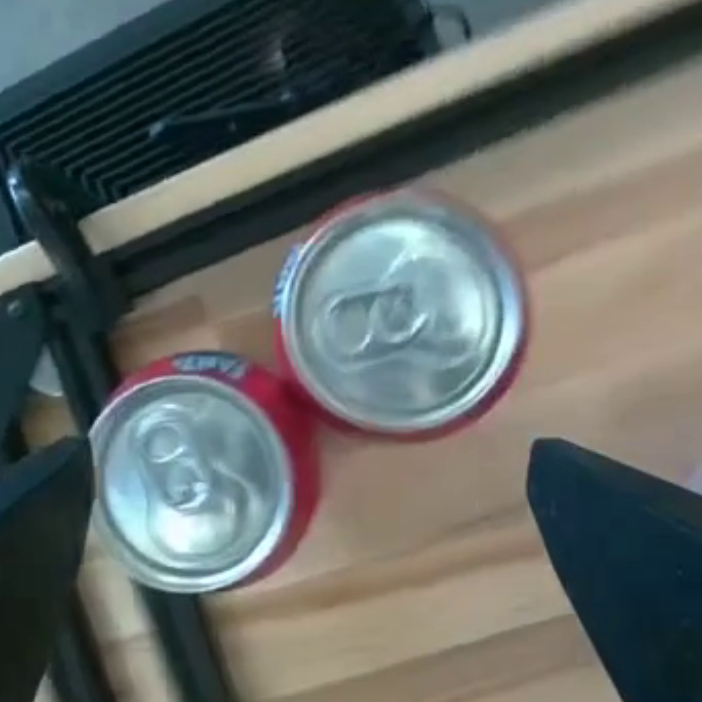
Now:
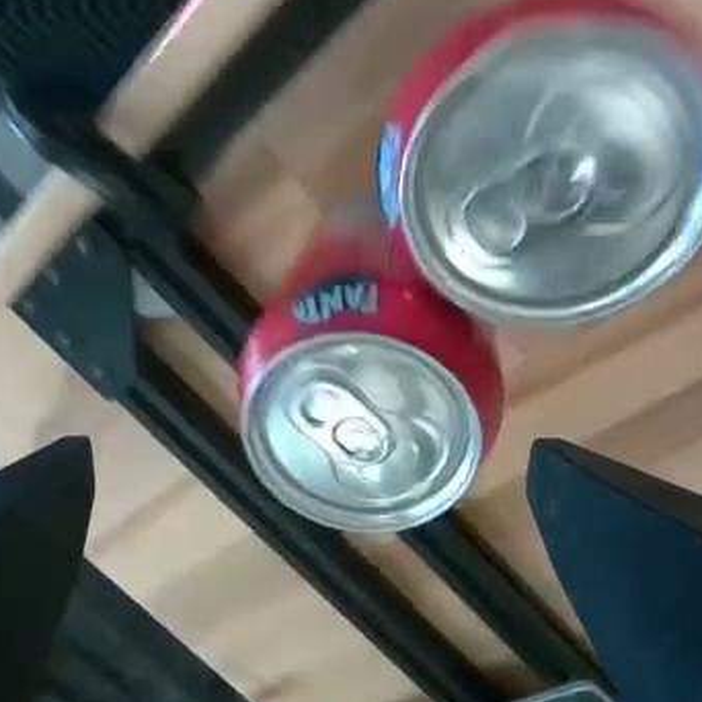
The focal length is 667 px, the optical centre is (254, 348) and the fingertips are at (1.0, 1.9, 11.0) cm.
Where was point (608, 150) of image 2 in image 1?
[440, 305]
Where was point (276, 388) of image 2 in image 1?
[134, 413]
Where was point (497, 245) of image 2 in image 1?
[348, 347]
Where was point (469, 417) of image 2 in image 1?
[281, 501]
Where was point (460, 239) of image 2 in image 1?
[320, 330]
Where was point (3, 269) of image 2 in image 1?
out of view
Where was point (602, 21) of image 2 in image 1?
[452, 209]
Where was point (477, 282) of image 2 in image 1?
[324, 374]
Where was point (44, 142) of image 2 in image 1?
[32, 210]
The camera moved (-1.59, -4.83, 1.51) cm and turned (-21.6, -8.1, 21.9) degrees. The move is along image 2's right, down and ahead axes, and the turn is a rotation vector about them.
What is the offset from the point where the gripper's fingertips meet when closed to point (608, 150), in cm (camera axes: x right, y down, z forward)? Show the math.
In image 1: (440, 305)
Lens distortion: small
Without the rotation = (440, 305) rotated by (21.6, 8.1, -21.9) degrees = (488, -74)
Shift in y = -74 - 150 = -224 px
Pixels from centre = -74 - 348 = -422 px
Depth = (focal length * move down - pixels from centre * move ahead) / shift = (667 * (-4.83) - (-422) * 1.51) / (-224) = (-3221.61 - (-637.22)) / (-224) = -2584.39 / (-224) = 11.5 cm
Right of the camera = (x - centre x) * depth / focal length = (608 - 254) * 11.5 / 667 = 6.1 cm
Down from the camera = (y - centre y) * depth / focal length = (150 - 348) * 11.5 / 667 = -3.4 cm
Offset = (right, down, depth) - fingertips = (6.1, -3.4, 11.5) - (1.0, 1.9, 11.0) = (5.1, -5.3, 0.5) cm
Between the fingers? no
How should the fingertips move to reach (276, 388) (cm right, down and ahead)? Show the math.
In image 1: (134, 413)
Lens distortion: small
Without the rotation = (134, 413) rotated by (21.6, 8.1, -21.9) degrees = (211, 186)
Shift in y = 186 - 388 = -202 px
Pixels from centre = 186 - 348 = -162 px
Depth = (focal length * move down - pixels from centre * move ahead) / shift = (667 * (-4.83) - (-162) * 1.51) / (-202) = (-3221.61 - (-244.62)) / (-202) = -2976.99 / (-202) = 14.7 cm
Right of the camera = (x - centre x) * depth / focal length = (276 - 254) * 14.7 / 667 = 0.5 cm
Down from the camera = (y - centre y) * depth / focal length = (388 - 348) * 14.7 / 667 = 0.9 cm
Offset = (right, down, depth) - fingertips = (0.5, 0.9, 14.7) - (1.0, 1.9, 11.0) = (-0.5, -1.0, 3.7) cm
Between the fingers? no
